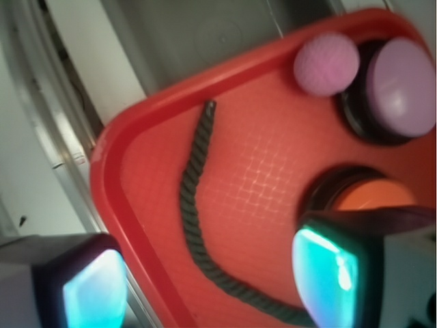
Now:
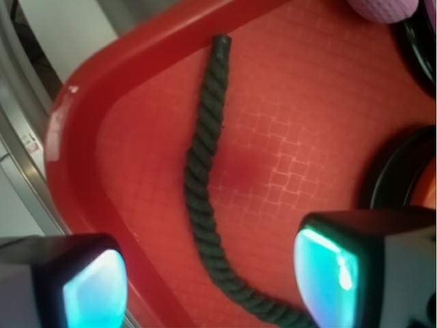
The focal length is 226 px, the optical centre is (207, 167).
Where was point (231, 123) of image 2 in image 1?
[214, 155]
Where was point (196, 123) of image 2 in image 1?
[190, 154]
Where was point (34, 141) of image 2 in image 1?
[82, 157]
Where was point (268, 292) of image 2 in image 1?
[232, 275]
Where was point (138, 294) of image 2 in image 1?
[142, 266]
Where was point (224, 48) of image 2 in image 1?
[211, 109]
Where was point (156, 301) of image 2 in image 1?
[153, 273]
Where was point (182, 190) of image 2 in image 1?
[178, 197]
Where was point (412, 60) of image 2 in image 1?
[345, 118]
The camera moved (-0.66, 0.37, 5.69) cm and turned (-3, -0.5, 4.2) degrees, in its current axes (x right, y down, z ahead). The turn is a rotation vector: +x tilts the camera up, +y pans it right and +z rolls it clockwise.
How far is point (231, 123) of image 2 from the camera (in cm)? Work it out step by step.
Match in image 1: (214, 155)
Lens distortion: small
With the camera's turn undone = (214, 155) rotated by (3, 0.5, -4.2) degrees = (215, 143)
Shift in y = 143 - 123 = 20 px
Pixels from centre = 143 - 167 = -24 px
Depth = (focal length × move down - pixels from centre × move ahead) / shift = (226 × 0.37 - (-24) × 5.69) / 20 = (83.62 - (-136.56)) / 20 = 220.18 / 20 = 11.0 cm
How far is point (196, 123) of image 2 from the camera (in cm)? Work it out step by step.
Match in image 1: (190, 154)
Lens distortion: small
With the camera's turn undone = (190, 154) rotated by (3, 0.5, -4.2) degrees = (191, 143)
Shift in y = 143 - 123 = 20 px
Pixels from centre = 143 - 167 = -24 px
Depth = (focal length × move down - pixels from centre × move ahead) / shift = (226 × 0.37 - (-24) × 5.69) / 20 = (83.62 - (-136.56)) / 20 = 220.18 / 20 = 11.0 cm
